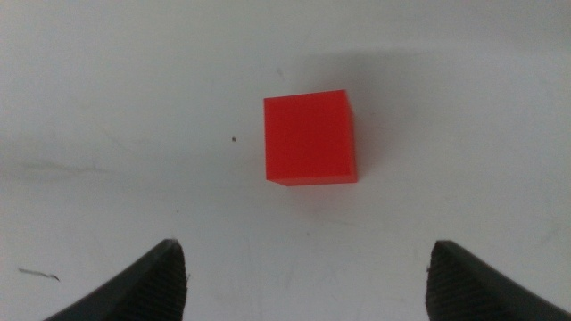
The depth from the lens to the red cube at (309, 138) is 225 mm.
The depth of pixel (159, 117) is 320 mm.
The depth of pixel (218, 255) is 296 mm.
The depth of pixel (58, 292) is 315 mm.
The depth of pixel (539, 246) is 248 mm.
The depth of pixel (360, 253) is 272 mm.
